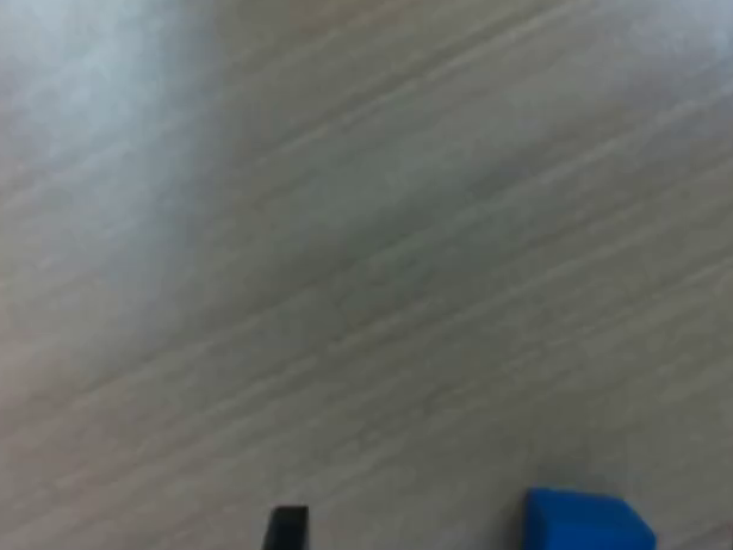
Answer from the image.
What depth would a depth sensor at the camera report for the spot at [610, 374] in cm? 19.3 cm.
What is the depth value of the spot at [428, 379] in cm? 19.5 cm.
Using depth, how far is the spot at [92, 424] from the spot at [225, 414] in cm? 3.6 cm.
